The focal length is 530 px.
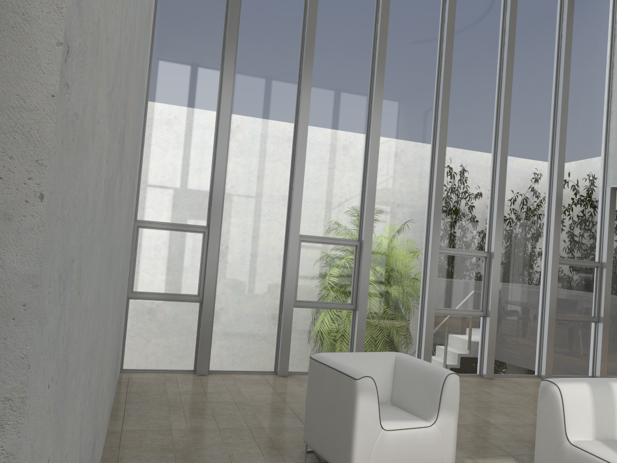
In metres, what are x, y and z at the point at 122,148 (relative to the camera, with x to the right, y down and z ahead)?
(-0.93, -0.42, 2.68)

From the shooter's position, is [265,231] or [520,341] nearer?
[265,231]

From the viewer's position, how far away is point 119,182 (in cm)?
264

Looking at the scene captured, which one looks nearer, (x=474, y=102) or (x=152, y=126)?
(x=152, y=126)

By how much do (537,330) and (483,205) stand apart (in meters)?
1.87

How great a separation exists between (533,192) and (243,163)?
3977 millimetres

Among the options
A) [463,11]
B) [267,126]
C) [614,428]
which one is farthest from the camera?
[463,11]

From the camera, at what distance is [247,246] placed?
20.1 ft

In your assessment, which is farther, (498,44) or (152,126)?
(498,44)

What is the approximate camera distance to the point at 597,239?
24.8ft

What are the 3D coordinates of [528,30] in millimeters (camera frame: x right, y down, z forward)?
(2990, -2736, 7275)

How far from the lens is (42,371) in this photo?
979mm

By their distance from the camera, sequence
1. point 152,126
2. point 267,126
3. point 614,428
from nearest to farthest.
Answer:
point 614,428 → point 152,126 → point 267,126

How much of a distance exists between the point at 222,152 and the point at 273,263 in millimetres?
1389

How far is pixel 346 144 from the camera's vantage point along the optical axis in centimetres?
649

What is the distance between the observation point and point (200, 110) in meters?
5.99

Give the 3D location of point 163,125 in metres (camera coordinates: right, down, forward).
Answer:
(-1.59, -1.17, 5.87)

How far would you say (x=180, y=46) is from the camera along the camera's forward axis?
594 cm

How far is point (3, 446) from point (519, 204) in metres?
7.19

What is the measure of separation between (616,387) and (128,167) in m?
3.53

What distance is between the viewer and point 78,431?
175 centimetres

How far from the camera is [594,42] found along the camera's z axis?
24.9 feet

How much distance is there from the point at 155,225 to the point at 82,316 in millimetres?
4362
